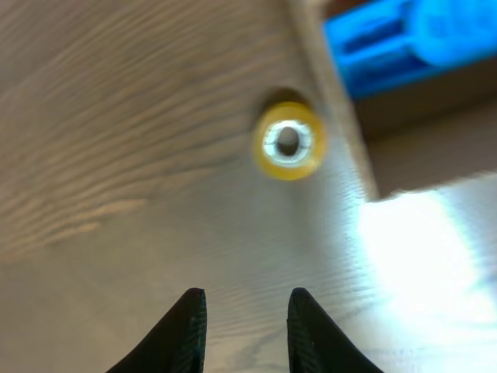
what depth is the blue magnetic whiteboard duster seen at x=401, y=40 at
The camera is 20.4 centimeters from the blue magnetic whiteboard duster.
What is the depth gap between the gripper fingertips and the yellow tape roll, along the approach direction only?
16.8 centimeters or so.
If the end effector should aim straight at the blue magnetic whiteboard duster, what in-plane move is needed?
Jog 9.7 centimeters to the right and 6.2 centimeters up.
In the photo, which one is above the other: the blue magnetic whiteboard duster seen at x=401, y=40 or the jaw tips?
The blue magnetic whiteboard duster seen at x=401, y=40 appears above the jaw tips in the photo.
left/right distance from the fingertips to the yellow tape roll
Best guess: 3.4 centimeters to the right.
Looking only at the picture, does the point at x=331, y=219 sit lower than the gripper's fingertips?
No.
